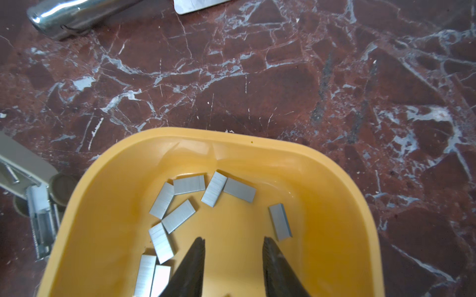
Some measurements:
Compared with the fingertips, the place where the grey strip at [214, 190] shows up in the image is higher.
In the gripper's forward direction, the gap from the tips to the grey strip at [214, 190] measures 5.7 cm.
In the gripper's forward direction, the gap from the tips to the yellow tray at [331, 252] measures 1.0 cm.
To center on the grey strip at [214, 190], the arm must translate left.
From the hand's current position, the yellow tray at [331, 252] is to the right.
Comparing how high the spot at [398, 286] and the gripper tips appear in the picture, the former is lower.
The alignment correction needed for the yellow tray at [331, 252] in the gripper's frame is 6.9 cm to the right and 2.2 cm down.
